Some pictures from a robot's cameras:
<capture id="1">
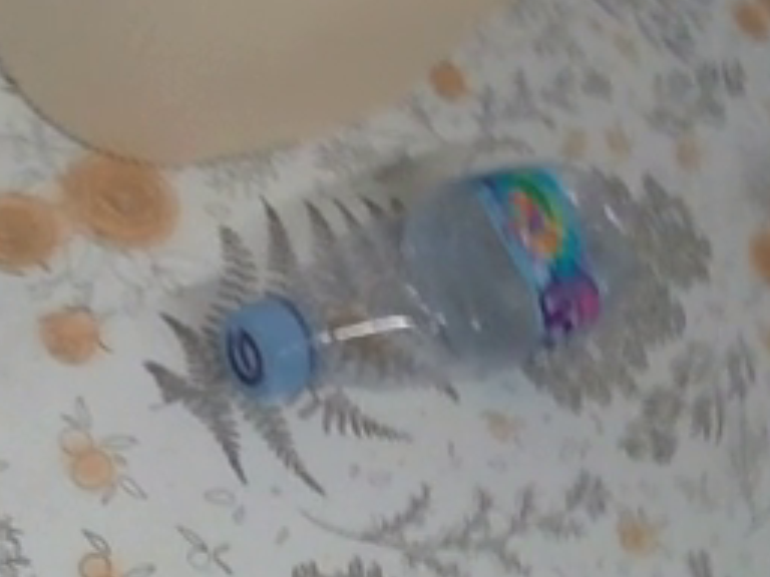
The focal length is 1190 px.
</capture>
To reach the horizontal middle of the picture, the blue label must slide left.
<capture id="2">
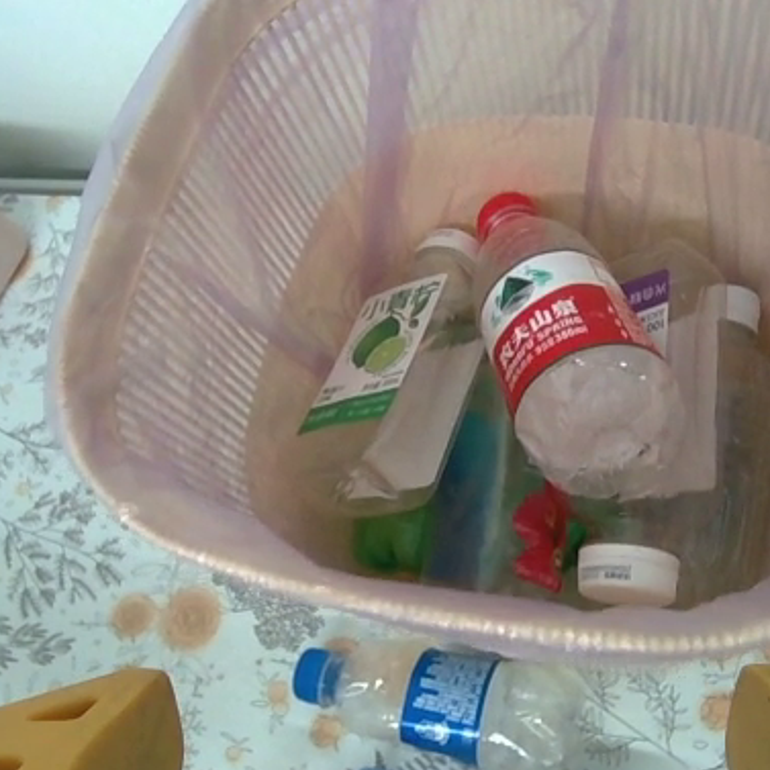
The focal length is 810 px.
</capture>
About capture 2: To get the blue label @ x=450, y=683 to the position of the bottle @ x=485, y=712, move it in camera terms 1.7 centimeters to the right, 1.1 centimeters down and 1.1 centimeters back.
